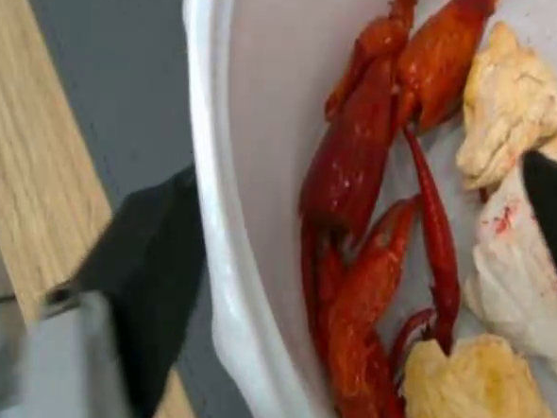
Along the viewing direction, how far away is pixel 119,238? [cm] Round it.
About 10 centimeters.
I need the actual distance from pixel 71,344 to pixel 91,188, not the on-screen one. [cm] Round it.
About 10 centimeters.
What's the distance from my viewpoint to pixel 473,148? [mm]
About 158 millimeters.
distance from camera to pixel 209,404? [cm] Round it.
About 16 centimeters.
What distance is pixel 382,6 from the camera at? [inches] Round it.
About 7 inches.
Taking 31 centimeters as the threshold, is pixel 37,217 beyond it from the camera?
No.
